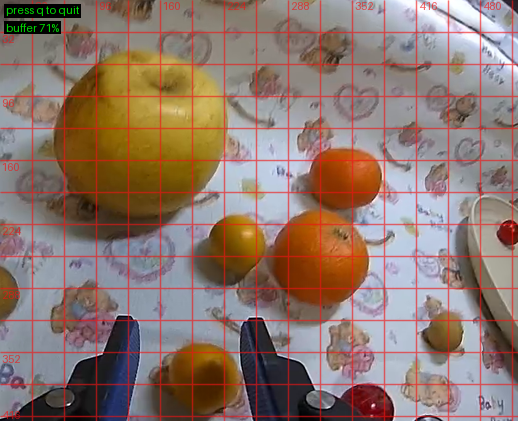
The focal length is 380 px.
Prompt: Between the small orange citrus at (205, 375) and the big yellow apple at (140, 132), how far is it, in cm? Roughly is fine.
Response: 10 cm

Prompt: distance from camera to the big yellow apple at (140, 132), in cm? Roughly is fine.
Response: 15 cm

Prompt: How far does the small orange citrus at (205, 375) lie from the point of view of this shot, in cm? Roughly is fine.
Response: 13 cm

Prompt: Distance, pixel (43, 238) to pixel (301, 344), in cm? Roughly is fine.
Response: 14 cm

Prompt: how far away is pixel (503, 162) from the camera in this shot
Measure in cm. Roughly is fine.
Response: 33 cm

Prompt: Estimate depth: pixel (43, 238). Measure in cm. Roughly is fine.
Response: 17 cm

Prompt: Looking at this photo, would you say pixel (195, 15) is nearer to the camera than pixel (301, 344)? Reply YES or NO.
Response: NO

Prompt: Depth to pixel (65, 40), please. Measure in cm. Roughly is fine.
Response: 22 cm

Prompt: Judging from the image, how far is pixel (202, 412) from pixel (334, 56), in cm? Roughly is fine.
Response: 23 cm

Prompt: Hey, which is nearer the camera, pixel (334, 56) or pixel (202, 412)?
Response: pixel (202, 412)

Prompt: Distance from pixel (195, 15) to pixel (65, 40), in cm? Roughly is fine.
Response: 9 cm

